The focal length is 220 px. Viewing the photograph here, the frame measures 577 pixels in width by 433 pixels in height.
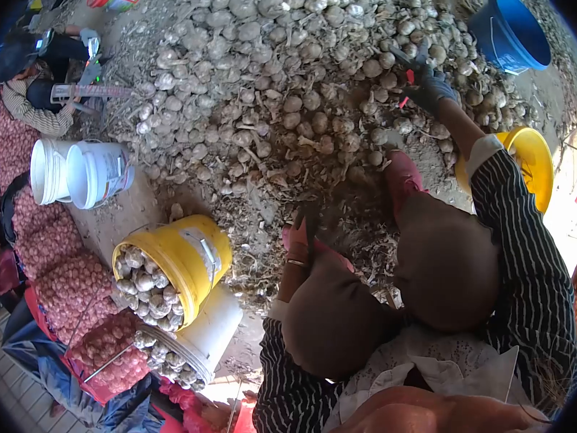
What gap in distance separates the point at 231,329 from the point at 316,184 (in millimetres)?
623

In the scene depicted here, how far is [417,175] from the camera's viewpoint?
1.708 ft

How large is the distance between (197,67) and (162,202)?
53.2 cm

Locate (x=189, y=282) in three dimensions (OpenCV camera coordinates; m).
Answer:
(-0.239, 0.161, 0.481)

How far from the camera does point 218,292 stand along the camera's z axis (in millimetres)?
776

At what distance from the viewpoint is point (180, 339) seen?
0.522 m

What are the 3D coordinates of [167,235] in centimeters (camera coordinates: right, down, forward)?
(-31.4, 5.1, 51.3)

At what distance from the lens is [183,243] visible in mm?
546

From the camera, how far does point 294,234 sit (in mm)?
526

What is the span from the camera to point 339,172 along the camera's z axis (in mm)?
590

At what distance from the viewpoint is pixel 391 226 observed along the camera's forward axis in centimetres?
61.3

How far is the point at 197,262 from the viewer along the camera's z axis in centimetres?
55.4

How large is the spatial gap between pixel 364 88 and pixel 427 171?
29.8cm

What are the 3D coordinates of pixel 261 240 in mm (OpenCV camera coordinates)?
(-92, 82, 738)

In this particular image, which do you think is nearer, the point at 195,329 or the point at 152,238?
the point at 152,238

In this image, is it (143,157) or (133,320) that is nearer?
(143,157)

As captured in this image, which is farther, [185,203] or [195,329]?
[185,203]

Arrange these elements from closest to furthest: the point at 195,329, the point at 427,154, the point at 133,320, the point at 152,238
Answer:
the point at 152,238 → the point at 427,154 → the point at 195,329 → the point at 133,320

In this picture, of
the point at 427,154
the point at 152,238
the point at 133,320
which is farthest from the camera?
the point at 133,320

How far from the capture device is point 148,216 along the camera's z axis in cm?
82.3

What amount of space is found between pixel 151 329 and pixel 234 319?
0.334 metres

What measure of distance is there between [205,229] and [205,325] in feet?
1.041

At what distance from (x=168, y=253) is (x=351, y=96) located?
62.6cm
